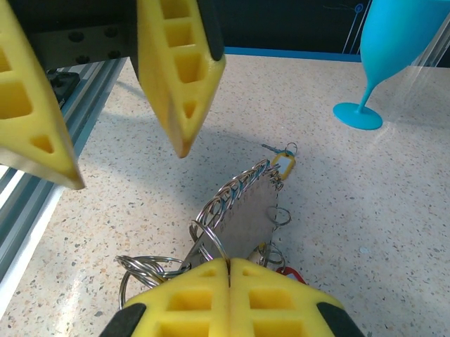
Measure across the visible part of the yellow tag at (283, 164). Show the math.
True size ≈ 2.3 cm
Edges: (274, 159), (291, 169)
Size in the image = √((291 - 274)² + (169 - 159)²) = 20 px
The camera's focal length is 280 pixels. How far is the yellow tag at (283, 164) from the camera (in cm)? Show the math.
Depth = focal length × true size / size in the image = 280 × 2.3 / 20 = 32.2 cm
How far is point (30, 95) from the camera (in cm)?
7.9
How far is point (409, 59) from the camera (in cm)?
33.1
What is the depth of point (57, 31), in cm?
12.1
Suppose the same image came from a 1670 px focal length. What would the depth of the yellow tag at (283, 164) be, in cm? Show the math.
Depth = focal length × true size / size in the image = 1670 × 2.3 / 20 = 192.0 cm
